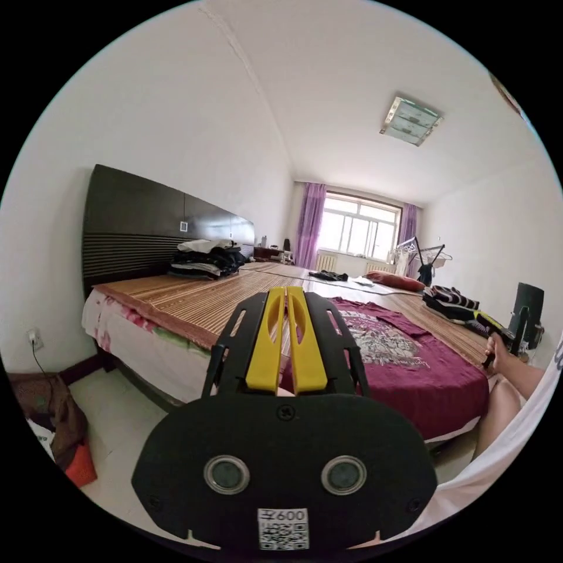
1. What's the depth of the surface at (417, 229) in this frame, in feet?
Approximately 14.7 feet
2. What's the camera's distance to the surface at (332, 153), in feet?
Approximately 10.4 feet
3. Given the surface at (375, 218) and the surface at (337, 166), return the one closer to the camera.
The surface at (337, 166)
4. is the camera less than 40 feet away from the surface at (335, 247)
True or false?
True
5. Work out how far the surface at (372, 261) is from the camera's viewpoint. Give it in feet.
Approximately 17.3 feet
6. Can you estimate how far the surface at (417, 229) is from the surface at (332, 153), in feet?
Approximately 12.8 feet
